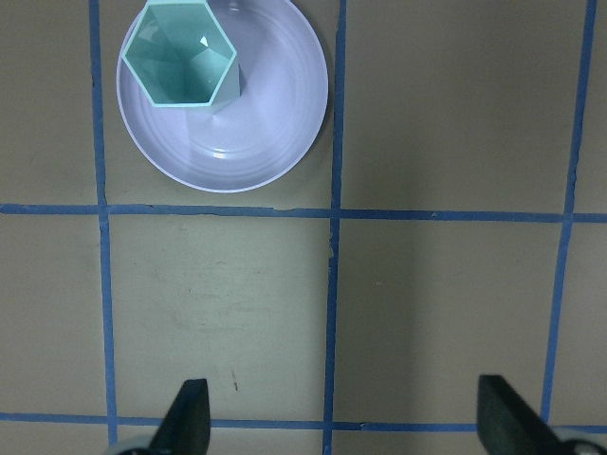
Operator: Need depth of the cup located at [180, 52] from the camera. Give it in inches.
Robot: 16.1 in
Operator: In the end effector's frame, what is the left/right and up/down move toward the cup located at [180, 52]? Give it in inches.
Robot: Left: 5.2 in / up: 7.6 in
